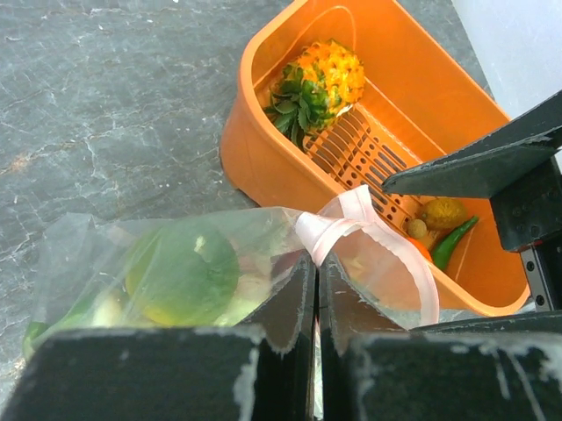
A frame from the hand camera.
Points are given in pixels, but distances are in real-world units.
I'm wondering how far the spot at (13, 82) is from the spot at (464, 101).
Approximately 0.515 m.
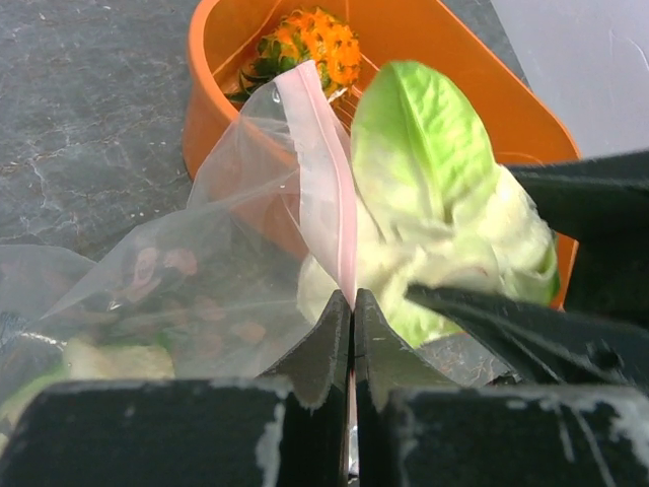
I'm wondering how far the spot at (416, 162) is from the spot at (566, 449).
Approximately 0.138 m.
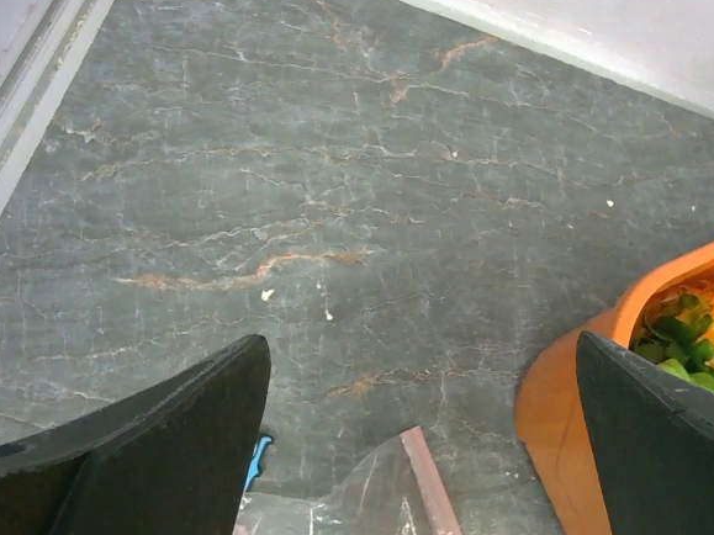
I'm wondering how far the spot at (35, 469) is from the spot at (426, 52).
Approximately 0.500 m.
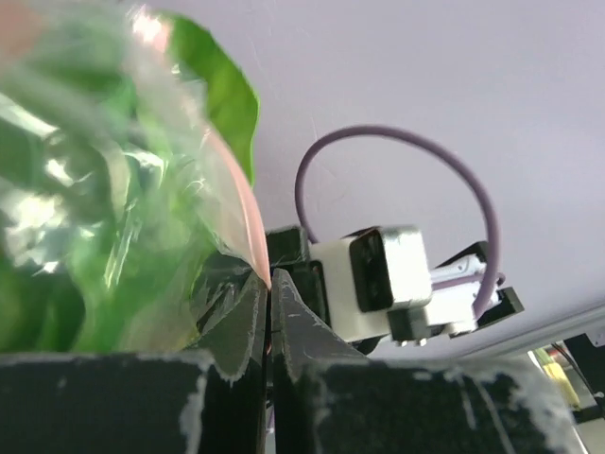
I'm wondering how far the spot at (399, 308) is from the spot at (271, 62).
Approximately 0.705 m.
